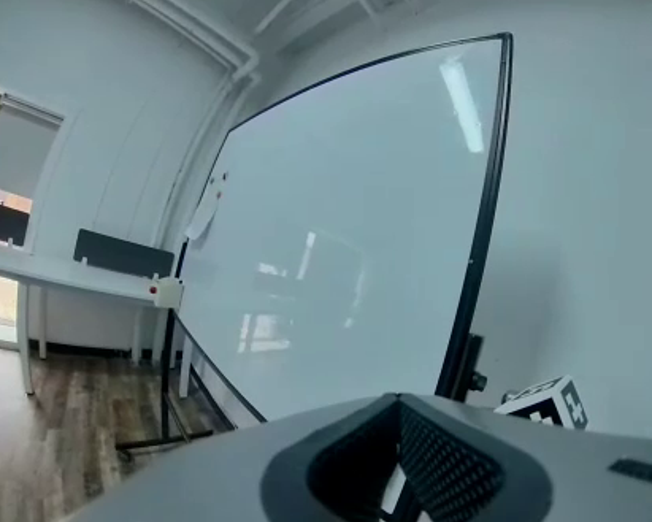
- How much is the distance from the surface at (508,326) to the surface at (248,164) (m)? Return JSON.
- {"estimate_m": 0.930}
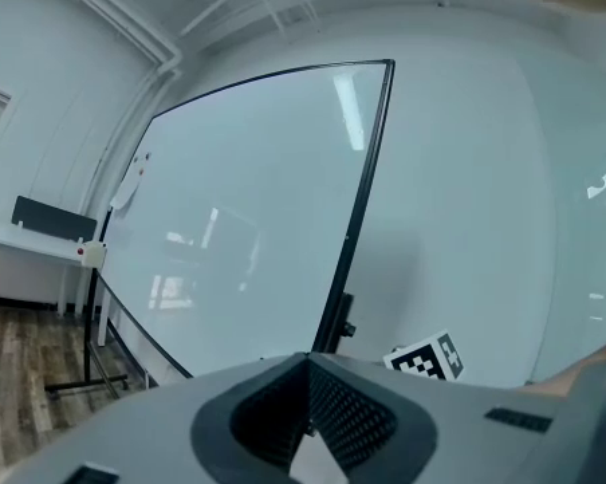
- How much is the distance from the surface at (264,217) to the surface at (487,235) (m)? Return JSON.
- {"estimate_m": 0.746}
